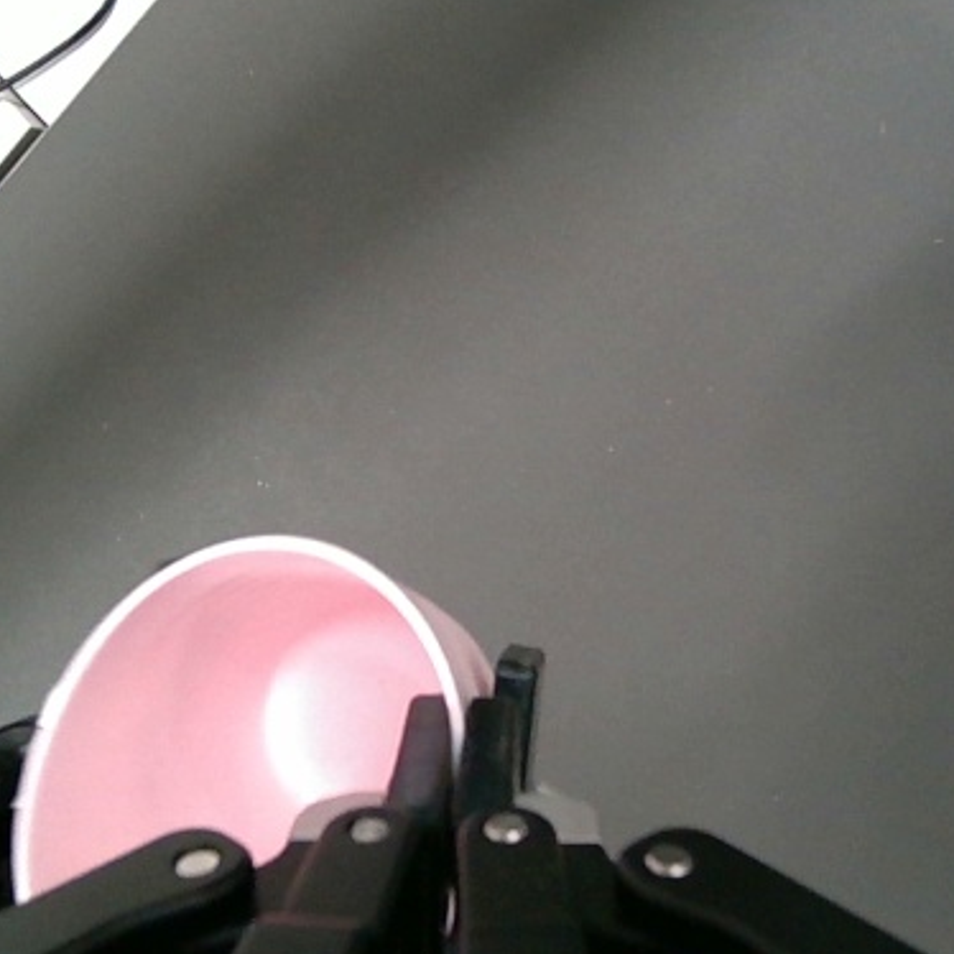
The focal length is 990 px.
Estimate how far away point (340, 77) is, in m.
0.558
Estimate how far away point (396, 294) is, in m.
0.568
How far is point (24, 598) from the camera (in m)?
0.627
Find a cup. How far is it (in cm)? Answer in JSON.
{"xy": [241, 692], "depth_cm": 21.5}
